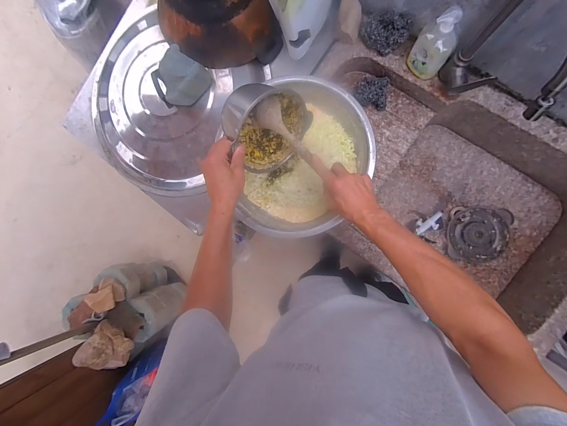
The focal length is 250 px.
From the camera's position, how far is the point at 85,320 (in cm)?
118.4

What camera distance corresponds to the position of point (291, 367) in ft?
0.908

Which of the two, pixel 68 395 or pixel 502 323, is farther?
pixel 68 395

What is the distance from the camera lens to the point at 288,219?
0.683m

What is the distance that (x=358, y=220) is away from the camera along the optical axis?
17.21 inches

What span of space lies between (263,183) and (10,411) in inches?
52.71

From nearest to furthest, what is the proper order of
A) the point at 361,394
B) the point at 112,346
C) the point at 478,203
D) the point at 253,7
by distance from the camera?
the point at 361,394
the point at 253,7
the point at 478,203
the point at 112,346

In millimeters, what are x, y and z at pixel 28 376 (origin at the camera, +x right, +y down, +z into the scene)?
(-1097, 703, 1081)

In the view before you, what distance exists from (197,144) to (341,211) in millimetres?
514

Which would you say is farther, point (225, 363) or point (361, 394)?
point (225, 363)

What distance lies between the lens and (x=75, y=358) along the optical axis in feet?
3.414

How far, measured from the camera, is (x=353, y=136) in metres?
0.641

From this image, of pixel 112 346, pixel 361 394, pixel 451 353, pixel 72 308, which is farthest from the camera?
pixel 72 308

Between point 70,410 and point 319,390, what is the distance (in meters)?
1.433

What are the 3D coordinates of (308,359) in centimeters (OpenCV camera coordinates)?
(2.8, 16.7, 28.7)

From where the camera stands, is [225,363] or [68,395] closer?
[225,363]

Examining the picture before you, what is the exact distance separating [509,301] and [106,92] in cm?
144.6

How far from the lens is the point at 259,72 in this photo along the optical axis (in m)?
0.759

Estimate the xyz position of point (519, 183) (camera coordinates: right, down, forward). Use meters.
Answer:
(0.761, -0.094, 0.810)

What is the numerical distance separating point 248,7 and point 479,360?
862 mm

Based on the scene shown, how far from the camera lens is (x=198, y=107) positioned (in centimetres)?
73.7

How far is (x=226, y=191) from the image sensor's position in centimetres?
42.7

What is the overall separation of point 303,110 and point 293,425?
1.646ft
